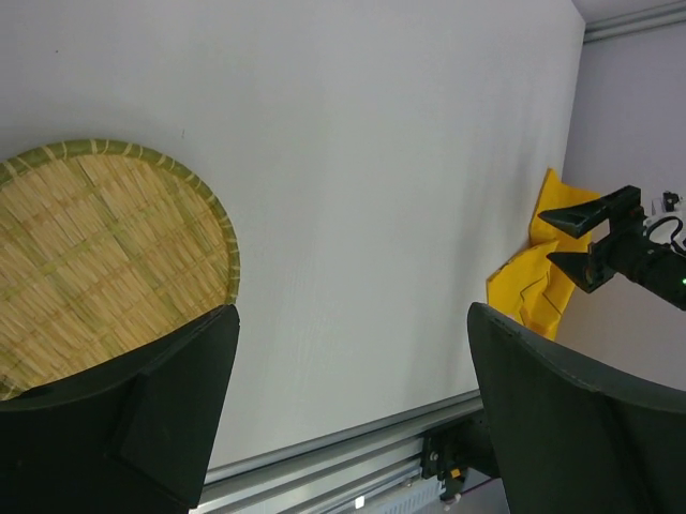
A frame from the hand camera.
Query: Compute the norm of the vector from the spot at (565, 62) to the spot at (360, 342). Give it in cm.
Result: 66.7 cm
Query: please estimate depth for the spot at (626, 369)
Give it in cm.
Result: 76.2 cm
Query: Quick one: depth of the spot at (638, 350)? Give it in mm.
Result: 751 mm
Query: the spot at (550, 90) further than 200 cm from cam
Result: no
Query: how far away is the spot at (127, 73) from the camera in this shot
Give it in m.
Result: 0.274 m
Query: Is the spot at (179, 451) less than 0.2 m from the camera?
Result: yes
